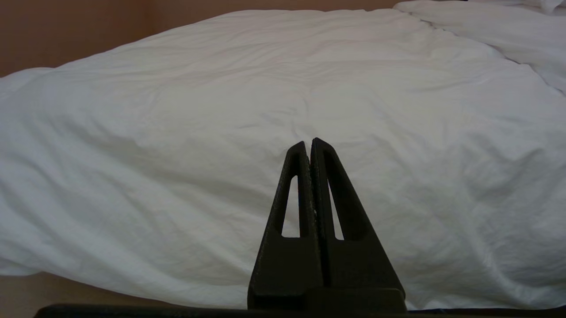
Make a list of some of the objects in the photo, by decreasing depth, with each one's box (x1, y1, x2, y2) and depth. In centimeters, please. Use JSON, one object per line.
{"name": "white pillow", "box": [394, 0, 566, 93], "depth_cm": 63.9}
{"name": "white duvet", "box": [0, 9, 566, 309], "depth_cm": 49.4}

